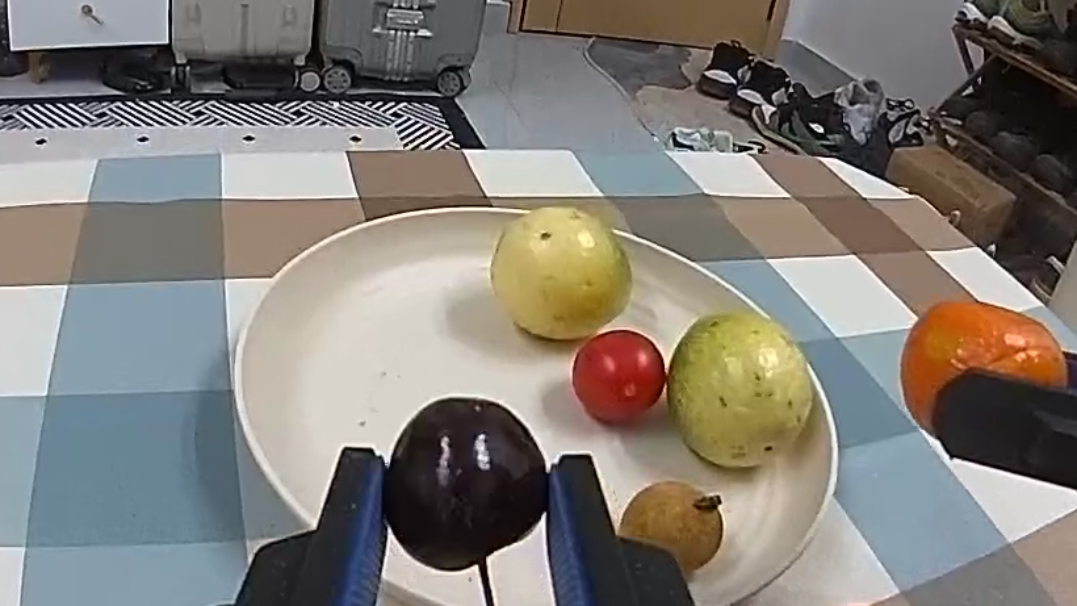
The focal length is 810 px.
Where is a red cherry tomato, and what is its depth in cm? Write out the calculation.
Location: (616, 375)
Edges: (581, 403), (655, 347)
Size in the image = √((655 − 581)² + (403 − 347)²) = 93 px
Real size ≈ 3.5 cm
Depth = focal length × real size ÷ size in the image = 810 × 3.5 ÷ 93 = 30.5 cm
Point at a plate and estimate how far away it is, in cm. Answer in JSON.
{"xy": [382, 322], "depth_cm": 33.3}
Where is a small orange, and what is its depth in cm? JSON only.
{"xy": [951, 339], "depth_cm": 16.1}
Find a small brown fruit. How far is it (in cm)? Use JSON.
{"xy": [674, 518], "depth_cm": 23.3}
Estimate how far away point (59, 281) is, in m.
0.333
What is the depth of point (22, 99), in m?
1.628
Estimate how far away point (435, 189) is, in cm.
45.2
